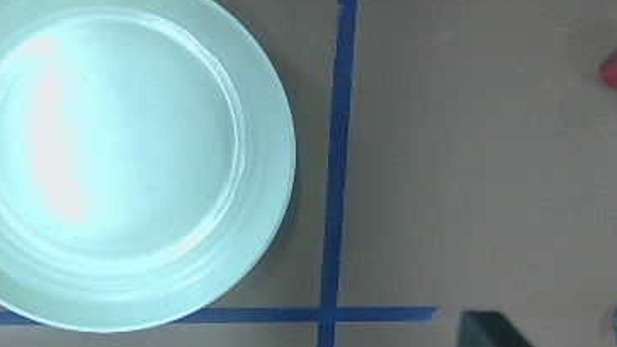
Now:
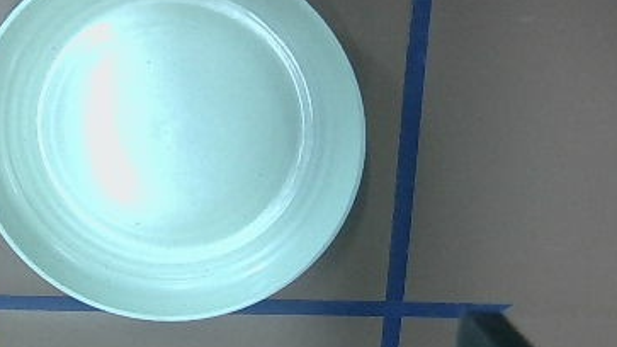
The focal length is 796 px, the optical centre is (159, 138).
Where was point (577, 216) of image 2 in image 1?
[497, 221]
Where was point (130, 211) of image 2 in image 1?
[68, 225]
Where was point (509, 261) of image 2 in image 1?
[435, 265]
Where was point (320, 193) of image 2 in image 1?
[253, 203]
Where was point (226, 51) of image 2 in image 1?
[160, 67]
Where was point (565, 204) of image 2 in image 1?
[486, 210]
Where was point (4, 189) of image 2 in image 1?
out of view
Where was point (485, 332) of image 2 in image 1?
on the gripper
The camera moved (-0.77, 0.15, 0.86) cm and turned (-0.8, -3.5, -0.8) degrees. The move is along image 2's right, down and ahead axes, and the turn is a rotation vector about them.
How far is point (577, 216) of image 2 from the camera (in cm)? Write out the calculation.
In image 1: (497, 221)
Lens distortion: small
With the camera's turn undone = (497, 221) rotated by (0.8, 3.5, 0.8) degrees = (554, 217)
Disparity in x = 554 - 577 = -23 px
Pixels from centre = 554 - 159 = 395 px
Depth = (focal length * move right - pixels from centre * move ahead) / disparity = (796 * (-0.77) - 395 * 0.86) / (-23) = (-612.92 - 339.7) / (-23) = -952.62 / (-23) = 41.4 cm
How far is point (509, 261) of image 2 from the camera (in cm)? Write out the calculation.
In image 1: (435, 265)
Lens distortion: small
With the camera's turn undone = (435, 265) rotated by (0.8, 3.5, 0.8) degrees = (488, 261)
Disparity in x = 488 - 509 = -21 px
Pixels from centre = 488 - 159 = 329 px
Depth = (focal length * move right - pixels from centre * move ahead) / disparity = (796 * (-0.77) - 329 * 0.86) / (-21) = (-612.92 - 282.94) / (-21) = -895.86 / (-21) = 42.7 cm
